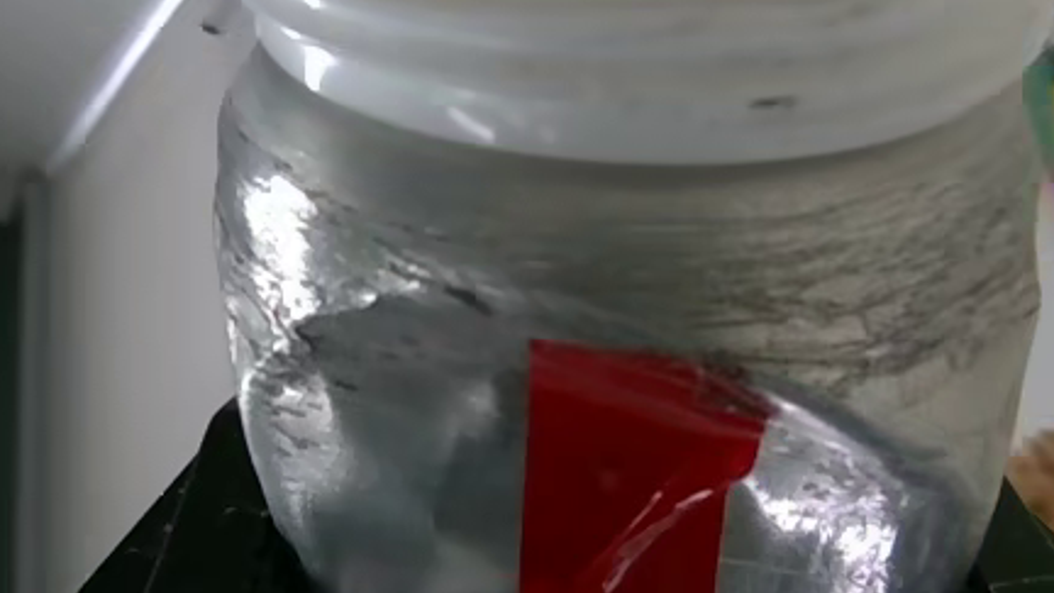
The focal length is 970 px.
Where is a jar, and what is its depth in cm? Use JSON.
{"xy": [630, 257], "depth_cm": 5.3}
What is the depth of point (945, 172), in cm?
5.4
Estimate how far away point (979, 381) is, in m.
0.058
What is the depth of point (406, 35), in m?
0.053
